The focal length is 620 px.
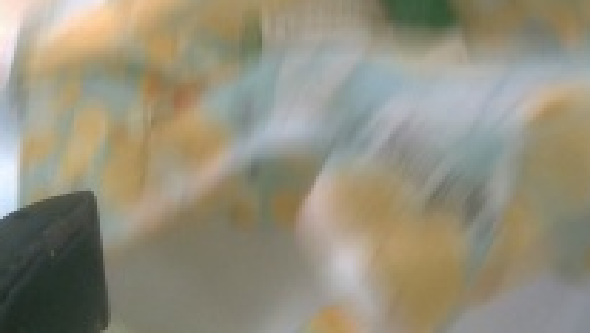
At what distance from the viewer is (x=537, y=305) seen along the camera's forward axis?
0.327 m

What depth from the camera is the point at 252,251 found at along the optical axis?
1.064 feet

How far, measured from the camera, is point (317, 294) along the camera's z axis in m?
0.316

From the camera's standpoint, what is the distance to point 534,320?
32.2 centimetres

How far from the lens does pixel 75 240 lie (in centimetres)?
7.9

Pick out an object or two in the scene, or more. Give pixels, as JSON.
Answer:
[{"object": "blurred cloth", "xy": [403, 120]}]
